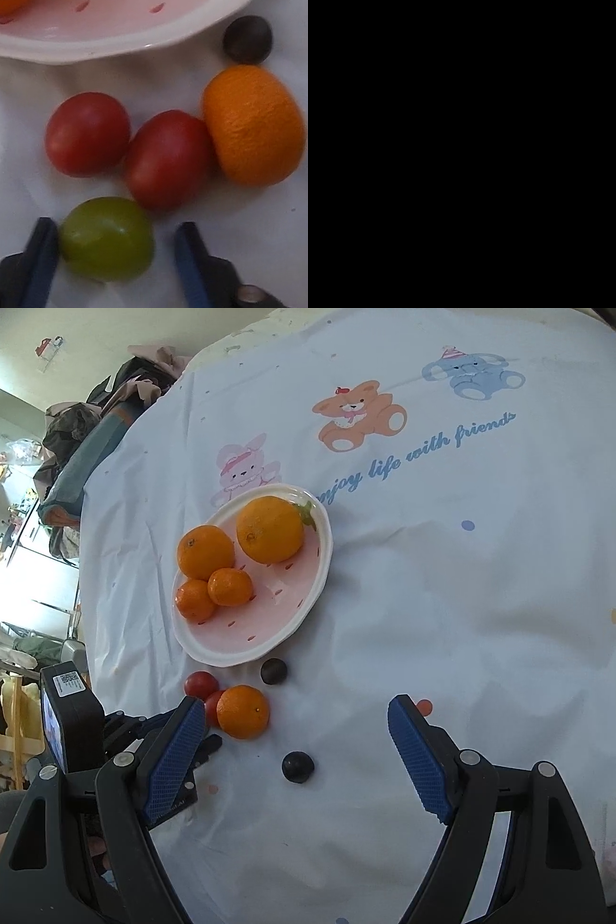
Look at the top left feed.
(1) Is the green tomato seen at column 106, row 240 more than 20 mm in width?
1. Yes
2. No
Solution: 1. Yes
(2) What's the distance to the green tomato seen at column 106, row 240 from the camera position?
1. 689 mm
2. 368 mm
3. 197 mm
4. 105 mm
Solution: 4. 105 mm
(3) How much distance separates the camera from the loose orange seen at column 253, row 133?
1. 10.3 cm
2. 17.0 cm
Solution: 1. 10.3 cm
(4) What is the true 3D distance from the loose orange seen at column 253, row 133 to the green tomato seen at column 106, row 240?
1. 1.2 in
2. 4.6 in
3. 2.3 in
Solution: 3. 2.3 in
